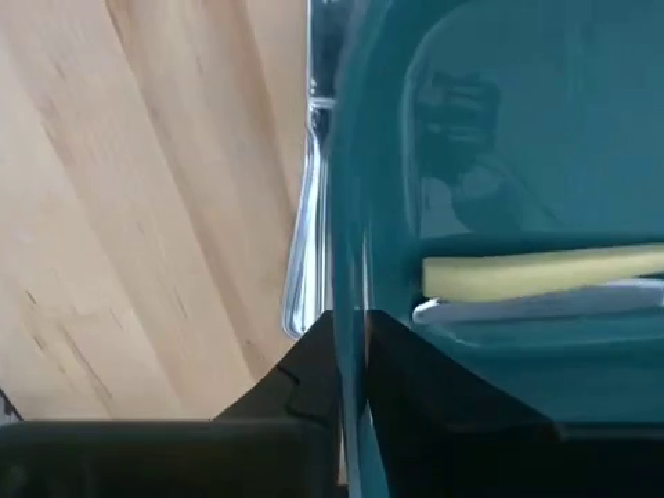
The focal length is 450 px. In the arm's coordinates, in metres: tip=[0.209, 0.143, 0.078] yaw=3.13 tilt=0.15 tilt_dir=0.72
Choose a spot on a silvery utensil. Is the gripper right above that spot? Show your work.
Silvery utensil: pixel (299, 220)
Going straight down, the gripper lands at: (365, 217)
Gap right in the picture ~ -0.028 m
Gap up in the picture ~ -0.008 m
Picture right, in the arm's axes = (cos(yaw), sin(yaw)) = (cos(3.13), sin(3.13)) = (-1.000, 0.012)
Picture up, in the arm's axes = (-sin(yaw), cos(yaw)) = (-0.012, -1.000)
Move = gap right * picture right + gap up * picture up = -0.028 * (-1.000, 0.012) + (-0.008) * (-0.012, -1.000) = (0.028, 0.008) m
New position = tip + move = (0.209, 0.143) + (0.028, 0.008) = (0.237, 0.151) m
Length of the move = sqrt(0.028**2 + 0.008**2) = 0.029 m
Lined up (within 0.02 m)? 0.029 >= 0.02, so no
